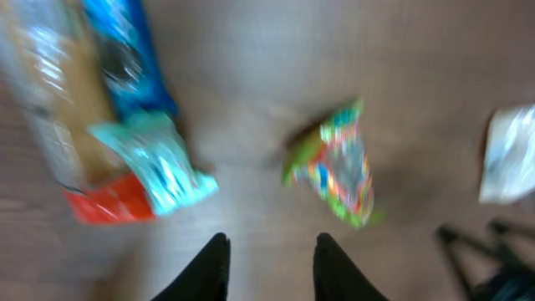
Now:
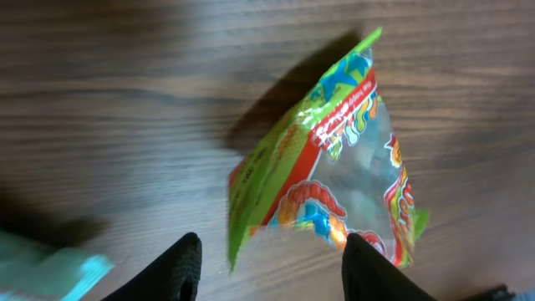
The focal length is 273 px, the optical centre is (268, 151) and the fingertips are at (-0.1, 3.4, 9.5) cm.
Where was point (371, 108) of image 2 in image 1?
[355, 140]
